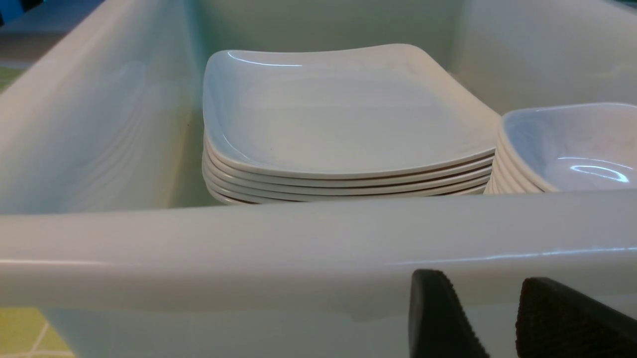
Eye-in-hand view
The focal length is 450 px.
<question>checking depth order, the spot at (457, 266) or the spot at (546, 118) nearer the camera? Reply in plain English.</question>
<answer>That would be the spot at (457, 266).</answer>
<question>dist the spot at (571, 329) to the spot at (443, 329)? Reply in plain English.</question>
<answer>I get 3.0 cm.</answer>
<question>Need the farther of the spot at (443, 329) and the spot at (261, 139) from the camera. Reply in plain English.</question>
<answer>The spot at (261, 139), it's more distant.</answer>
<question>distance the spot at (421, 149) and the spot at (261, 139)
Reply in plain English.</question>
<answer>The distance is about 12.5 cm.</answer>
